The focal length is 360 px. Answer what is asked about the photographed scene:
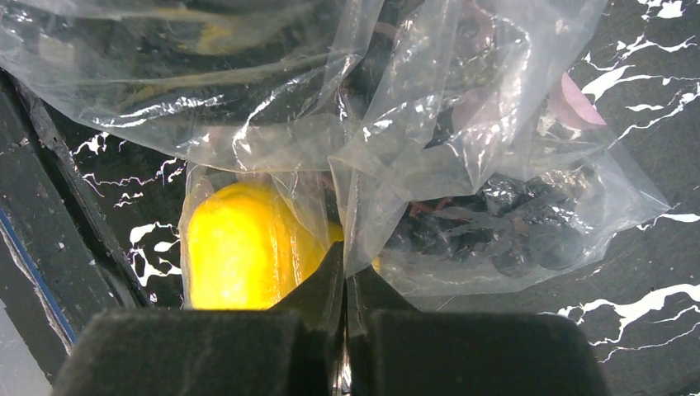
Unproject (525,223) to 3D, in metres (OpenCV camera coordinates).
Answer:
(0.084, 0.011, 0.171)

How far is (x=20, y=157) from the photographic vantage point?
256 mm

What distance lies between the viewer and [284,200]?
0.525 feet

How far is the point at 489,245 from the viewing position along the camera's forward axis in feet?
0.58

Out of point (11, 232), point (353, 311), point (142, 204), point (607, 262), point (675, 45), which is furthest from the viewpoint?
point (11, 232)

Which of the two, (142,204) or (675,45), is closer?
(675,45)

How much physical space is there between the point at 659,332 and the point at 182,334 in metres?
0.21

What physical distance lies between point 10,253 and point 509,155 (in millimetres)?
363

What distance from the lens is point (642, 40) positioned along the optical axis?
139mm

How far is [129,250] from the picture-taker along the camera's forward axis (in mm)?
244

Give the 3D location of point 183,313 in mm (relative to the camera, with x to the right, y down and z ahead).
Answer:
(-16, 11, 34)

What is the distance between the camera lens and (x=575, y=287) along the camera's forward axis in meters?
0.17

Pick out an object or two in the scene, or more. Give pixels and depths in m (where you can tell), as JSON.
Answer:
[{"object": "bag", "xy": [429, 123]}, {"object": "yellow lemon", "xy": [239, 256], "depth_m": 0.147}]

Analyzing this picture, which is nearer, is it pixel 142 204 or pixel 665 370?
pixel 665 370

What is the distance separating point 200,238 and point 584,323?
18.4 centimetres

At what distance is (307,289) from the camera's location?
0.09 m

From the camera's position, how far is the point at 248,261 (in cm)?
14.7

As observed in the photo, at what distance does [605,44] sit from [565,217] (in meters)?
0.07
